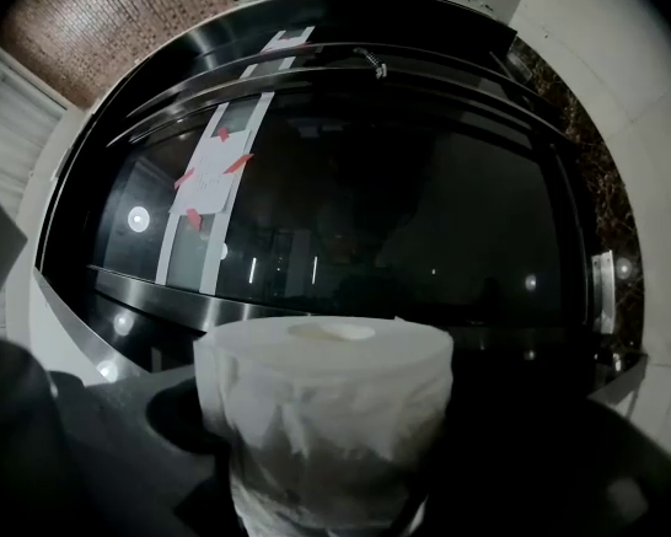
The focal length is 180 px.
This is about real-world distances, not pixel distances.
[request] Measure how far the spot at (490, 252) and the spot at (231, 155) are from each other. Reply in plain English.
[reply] I get 0.741 meters.
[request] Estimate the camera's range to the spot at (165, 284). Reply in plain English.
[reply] 0.419 meters, roughly.
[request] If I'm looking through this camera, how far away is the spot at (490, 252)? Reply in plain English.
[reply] Close to 0.350 meters.
